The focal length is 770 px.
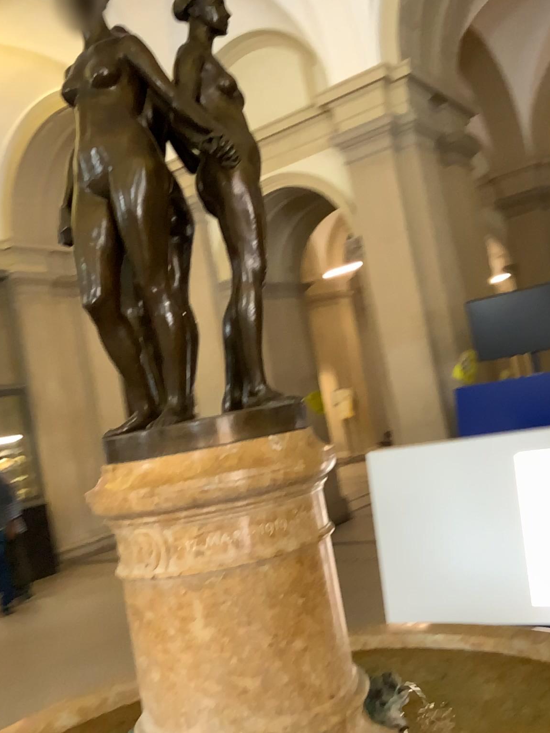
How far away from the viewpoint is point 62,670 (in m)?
2.53

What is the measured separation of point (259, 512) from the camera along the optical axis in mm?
1482

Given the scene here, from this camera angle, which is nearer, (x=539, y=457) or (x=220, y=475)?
(x=220, y=475)

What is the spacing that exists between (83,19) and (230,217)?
51 centimetres

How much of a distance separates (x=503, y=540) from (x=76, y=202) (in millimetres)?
3836

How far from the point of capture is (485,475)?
4661 mm

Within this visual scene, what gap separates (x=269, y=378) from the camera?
1.76 m

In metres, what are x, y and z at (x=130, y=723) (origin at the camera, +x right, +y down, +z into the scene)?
(-0.43, 1.06, 2.33)

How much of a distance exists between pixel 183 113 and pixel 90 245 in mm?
329

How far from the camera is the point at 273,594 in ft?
4.84

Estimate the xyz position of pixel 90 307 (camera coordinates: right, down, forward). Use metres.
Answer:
(-0.38, -0.12, 1.59)

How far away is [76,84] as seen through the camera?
1581mm

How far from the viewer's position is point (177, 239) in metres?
1.78

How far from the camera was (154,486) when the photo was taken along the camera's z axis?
146 cm

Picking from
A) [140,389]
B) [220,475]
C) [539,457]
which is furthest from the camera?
[539,457]

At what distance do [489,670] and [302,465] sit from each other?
1.00m

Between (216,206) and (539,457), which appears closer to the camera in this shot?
(216,206)

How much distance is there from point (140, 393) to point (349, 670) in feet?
2.35

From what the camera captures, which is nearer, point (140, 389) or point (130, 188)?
point (130, 188)

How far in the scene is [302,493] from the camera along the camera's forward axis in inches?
60.1

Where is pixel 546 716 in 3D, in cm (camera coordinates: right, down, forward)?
(65, 84, 184)

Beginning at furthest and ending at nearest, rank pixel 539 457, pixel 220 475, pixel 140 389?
pixel 539 457 > pixel 140 389 > pixel 220 475

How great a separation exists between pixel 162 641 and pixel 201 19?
1332 mm
